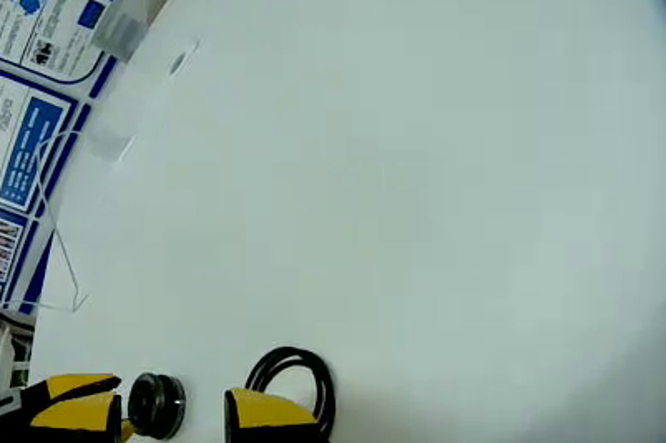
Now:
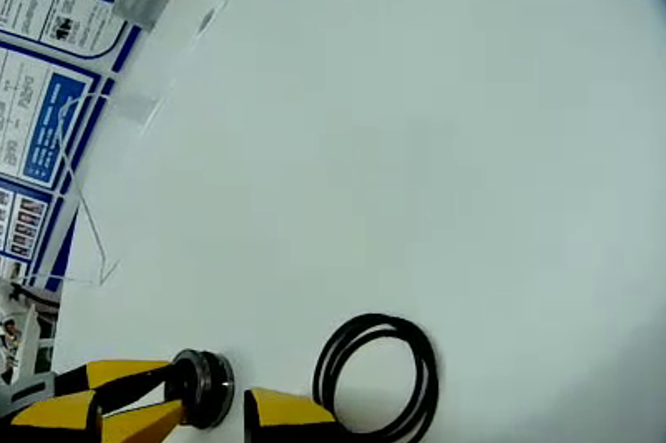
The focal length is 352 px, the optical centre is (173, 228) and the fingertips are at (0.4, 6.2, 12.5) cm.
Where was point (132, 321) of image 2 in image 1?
[102, 346]
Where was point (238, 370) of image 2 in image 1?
[189, 391]
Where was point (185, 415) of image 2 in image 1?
[140, 428]
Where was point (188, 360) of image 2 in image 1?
[146, 382]
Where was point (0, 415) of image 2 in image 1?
out of view
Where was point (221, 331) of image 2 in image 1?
[176, 357]
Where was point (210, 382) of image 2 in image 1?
[164, 400]
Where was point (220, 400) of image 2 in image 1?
[173, 415]
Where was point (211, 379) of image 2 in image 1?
[165, 397]
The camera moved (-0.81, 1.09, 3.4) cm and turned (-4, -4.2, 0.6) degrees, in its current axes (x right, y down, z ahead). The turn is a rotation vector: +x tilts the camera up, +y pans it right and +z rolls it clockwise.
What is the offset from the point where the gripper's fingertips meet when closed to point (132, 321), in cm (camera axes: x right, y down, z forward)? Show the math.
Match in image 1: (102, 346)
Lens distortion: small
Without the rotation = (102, 346) rotated by (4, 4.2, -0.6) degrees = (131, 319)
Parallax in y = 319 - 321 = -2 px, too small to triangulate
Estimated depth: about 32.8 cm
Right of the camera: about -4.0 cm
Down from the camera: about 8.8 cm
Offset = (right, down, depth) - fingertips = (-4.0, 8.8, 32.8) - (0.4, 6.2, 12.5) = (-4.4, 2.6, 20.3) cm
Between the fingers? no
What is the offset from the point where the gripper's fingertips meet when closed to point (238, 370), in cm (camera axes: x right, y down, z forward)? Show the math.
Match in image 1: (189, 391)
Lens distortion: too large to triangulate
Estimated depth: about 16.4 cm
Right of the camera: about 3.3 cm
Down from the camera: about 7.1 cm
Offset = (right, down, depth) - fingertips = (3.3, 7.1, 16.4) - (0.4, 6.2, 12.5) = (2.9, 0.9, 3.9) cm
Between the fingers? no
